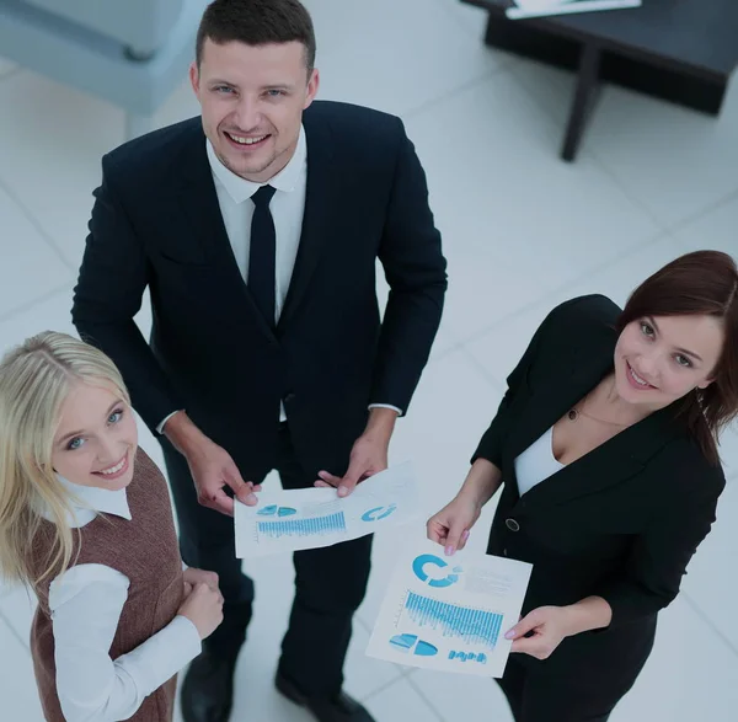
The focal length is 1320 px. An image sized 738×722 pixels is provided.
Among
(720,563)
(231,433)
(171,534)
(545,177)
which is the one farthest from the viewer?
(545,177)

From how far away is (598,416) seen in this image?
2.58 meters

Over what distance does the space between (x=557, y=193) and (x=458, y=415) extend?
991mm

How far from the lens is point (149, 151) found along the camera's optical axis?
256 cm

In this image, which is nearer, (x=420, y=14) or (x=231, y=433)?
(x=231, y=433)

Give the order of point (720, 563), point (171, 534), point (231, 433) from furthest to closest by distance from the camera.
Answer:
point (720, 563), point (231, 433), point (171, 534)

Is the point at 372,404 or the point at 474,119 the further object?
the point at 474,119

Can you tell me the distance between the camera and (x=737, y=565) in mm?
3926

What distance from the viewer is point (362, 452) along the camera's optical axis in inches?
112

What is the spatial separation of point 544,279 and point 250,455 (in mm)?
1770

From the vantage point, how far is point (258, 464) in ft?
9.92

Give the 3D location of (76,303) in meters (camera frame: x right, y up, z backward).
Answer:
(-0.60, 0.12, -2.72)

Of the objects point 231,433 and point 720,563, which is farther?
point 720,563

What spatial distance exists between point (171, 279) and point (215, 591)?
641mm

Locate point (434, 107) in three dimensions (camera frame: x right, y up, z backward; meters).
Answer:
(0.24, 0.93, -4.85)

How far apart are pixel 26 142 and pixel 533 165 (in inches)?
70.1

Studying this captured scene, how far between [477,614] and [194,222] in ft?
3.11

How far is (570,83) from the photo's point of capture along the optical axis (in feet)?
16.4

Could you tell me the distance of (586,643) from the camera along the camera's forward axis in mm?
2725

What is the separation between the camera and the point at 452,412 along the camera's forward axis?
4156 mm

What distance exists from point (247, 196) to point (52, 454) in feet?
2.06

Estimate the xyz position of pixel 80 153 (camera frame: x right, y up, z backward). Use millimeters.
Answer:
(-997, 719, -4578)

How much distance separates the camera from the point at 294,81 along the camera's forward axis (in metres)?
2.37
